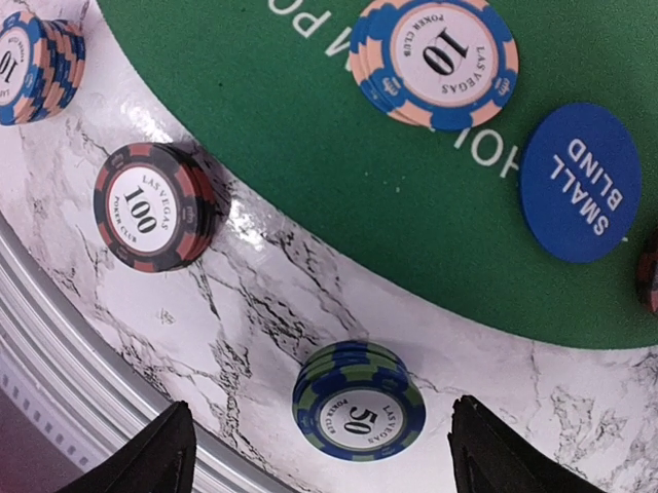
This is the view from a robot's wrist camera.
What's nearer the camera in this picture, the spot at (x=517, y=175) or the spot at (x=265, y=310)? Answer in JSON. -> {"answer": "spot at (x=517, y=175)"}
Judge whether the spot at (x=266, y=256) lies more than 220 mm away from the camera. Answer in JSON. -> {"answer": false}
What's the distance between the spot at (x=495, y=217) and the spot at (x=345, y=164) (millimeters)? Answer in JSON. -> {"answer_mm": 46}
Tell me the distance from the viewpoint to the spot at (x=345, y=164). [millimeters] Answer in JSON. -> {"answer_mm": 95}
Let me know the depth of the spot at (x=326, y=131). [millimeters] Answer in JSON. -> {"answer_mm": 94}
Need depth of the spot at (x=495, y=217) from the camera. [millimeters] Answer in JSON. -> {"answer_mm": 94}
what depth is the spot at (x=564, y=189) at
[millimeters] Answer in JSON. -> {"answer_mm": 85}
Q: distance between the spot at (x=326, y=131) and the spot at (x=266, y=256) (millimeters)? Answer in JSON. -> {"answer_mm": 42}
